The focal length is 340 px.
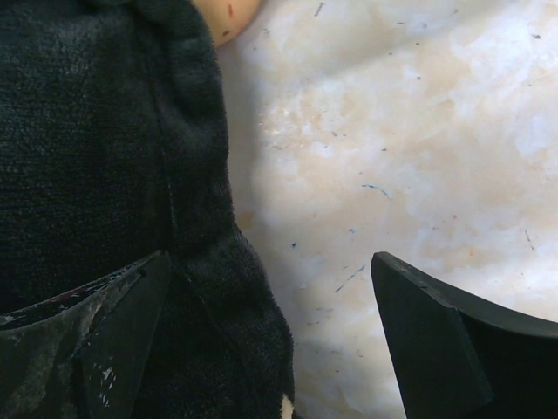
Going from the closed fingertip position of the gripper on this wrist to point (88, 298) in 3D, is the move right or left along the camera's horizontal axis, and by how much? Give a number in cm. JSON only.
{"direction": "left", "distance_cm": 4.7}

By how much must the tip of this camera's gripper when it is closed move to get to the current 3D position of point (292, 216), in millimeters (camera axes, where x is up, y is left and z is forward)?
(18, -12, 55)

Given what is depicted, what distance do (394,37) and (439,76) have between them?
3.2 centimetres

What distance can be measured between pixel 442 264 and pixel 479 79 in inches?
3.97

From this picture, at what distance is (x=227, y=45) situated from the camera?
19.4 cm

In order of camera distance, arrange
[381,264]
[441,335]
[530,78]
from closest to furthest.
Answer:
[441,335]
[381,264]
[530,78]

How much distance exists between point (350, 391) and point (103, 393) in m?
0.169

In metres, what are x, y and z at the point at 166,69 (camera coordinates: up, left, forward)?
(0.062, 0.049, 0.148)

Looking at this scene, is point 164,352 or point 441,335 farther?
point 164,352

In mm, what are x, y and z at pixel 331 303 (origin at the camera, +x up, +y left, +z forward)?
(-56, -32, 210)

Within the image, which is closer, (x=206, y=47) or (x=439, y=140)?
(x=206, y=47)

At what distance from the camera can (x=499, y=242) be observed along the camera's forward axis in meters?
0.187

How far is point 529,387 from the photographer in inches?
2.38

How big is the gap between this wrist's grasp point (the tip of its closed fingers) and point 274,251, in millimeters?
61

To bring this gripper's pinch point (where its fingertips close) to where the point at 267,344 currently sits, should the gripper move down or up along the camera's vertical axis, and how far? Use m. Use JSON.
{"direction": "down", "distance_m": 0.047}

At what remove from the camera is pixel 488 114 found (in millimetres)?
178

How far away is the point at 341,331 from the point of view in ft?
0.694

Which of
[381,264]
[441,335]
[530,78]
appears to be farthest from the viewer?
[530,78]

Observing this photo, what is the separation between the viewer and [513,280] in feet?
0.622

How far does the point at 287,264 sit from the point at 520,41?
0.558ft

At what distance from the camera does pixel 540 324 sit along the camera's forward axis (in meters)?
0.074

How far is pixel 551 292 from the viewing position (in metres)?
0.187

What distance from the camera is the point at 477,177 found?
0.184 meters

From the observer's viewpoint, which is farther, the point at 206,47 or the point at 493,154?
the point at 493,154

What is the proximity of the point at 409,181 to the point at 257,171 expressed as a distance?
8.7cm

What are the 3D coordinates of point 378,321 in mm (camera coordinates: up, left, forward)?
(-66, -61, 207)

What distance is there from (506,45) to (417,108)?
0.168 feet
